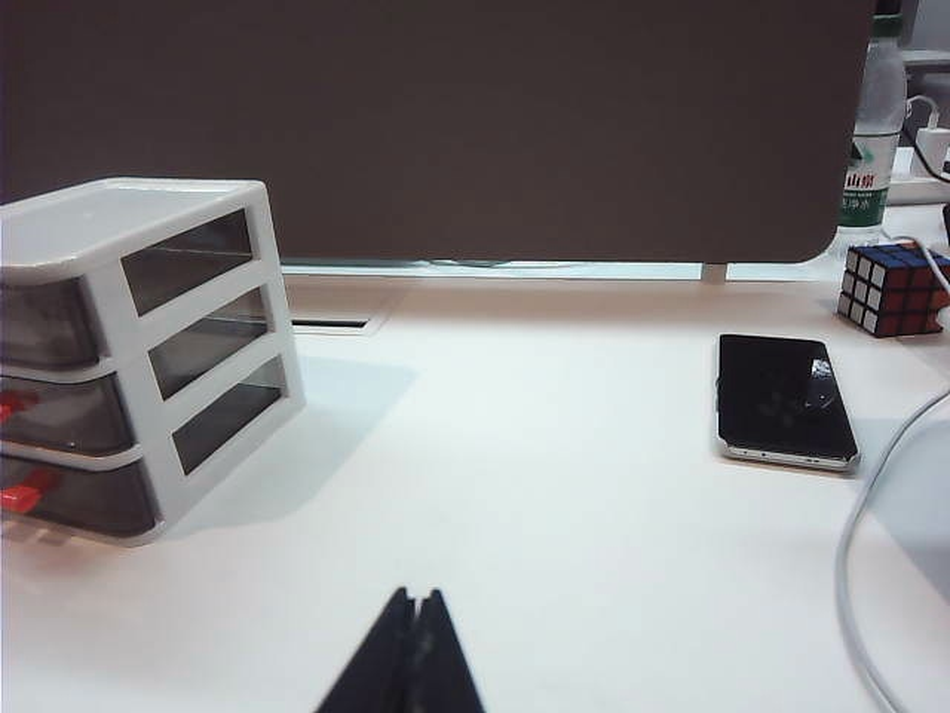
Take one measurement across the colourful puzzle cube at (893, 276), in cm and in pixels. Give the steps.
Actual span ~ 7.6 cm
Edges: (893, 244), (893, 336)
Span in pixels = 336 - 244 = 92 px
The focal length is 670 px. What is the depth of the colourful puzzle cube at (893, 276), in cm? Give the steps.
Distance = focal length * actual span / span in pixels = 670 * 7.6 / 92 = 55.3 cm
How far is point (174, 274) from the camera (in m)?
0.364
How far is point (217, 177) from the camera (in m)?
0.699
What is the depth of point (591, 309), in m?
0.627
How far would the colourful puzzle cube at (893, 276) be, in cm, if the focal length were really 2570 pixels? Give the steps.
Distance = focal length * actual span / span in pixels = 2570 * 7.6 / 92 = 212.3 cm
